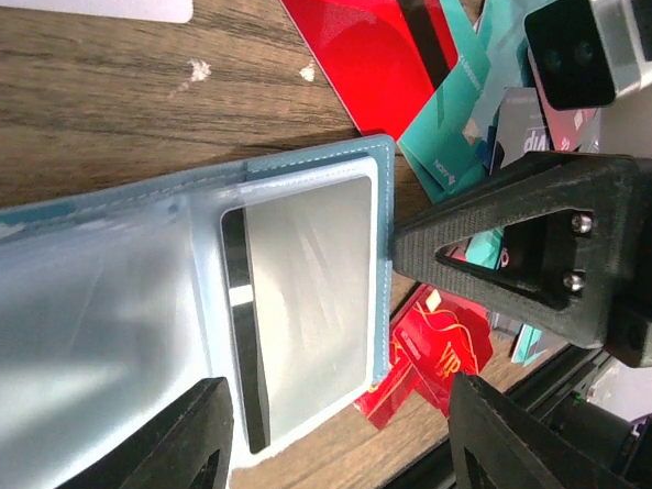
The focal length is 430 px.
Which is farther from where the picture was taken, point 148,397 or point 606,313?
point 606,313

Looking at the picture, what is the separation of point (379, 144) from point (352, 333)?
69mm

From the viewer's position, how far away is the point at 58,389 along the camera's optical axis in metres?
0.095

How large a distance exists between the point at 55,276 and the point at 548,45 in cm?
18.2

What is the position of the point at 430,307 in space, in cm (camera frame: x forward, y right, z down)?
(20.4, 5.0, 3.0)

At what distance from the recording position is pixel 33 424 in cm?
9.4

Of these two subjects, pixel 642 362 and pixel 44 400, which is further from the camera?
pixel 642 362

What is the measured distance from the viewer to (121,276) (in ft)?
0.321

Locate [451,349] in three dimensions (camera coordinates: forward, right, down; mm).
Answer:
(233, 68, 58)

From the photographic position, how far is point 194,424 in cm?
7.6

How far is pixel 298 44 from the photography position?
0.118m

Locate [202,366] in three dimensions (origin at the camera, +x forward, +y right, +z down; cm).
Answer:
(11.9, -3.4, 3.3)

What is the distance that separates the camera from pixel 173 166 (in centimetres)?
10.6

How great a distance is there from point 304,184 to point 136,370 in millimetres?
65

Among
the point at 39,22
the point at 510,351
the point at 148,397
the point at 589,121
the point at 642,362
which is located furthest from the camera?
the point at 510,351

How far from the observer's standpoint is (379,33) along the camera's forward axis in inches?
5.31

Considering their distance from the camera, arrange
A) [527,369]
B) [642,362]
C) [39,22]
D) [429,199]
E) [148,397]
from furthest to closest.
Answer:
1. [527,369]
2. [429,199]
3. [642,362]
4. [148,397]
5. [39,22]

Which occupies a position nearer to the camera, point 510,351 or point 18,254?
point 18,254

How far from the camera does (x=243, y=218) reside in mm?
113

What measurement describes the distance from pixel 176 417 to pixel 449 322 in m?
0.172

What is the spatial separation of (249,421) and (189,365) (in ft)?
0.107

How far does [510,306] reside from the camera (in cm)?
15.3

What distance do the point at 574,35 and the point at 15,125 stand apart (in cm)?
17.0
